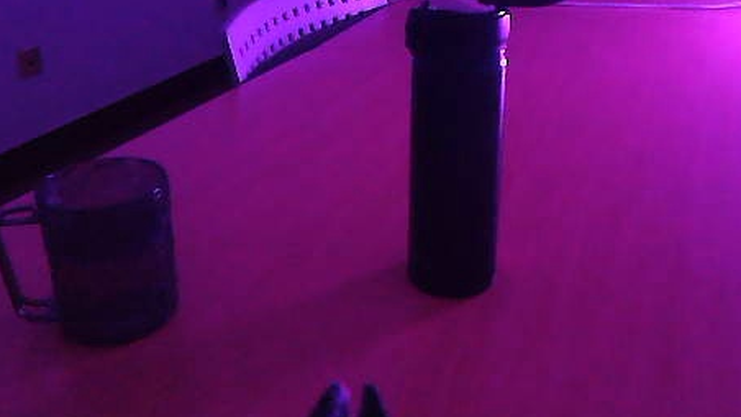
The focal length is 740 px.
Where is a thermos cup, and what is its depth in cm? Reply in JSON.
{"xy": [454, 151], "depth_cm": 49.2}
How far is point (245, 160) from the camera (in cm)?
75.0
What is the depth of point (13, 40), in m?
2.411
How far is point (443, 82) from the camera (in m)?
0.475
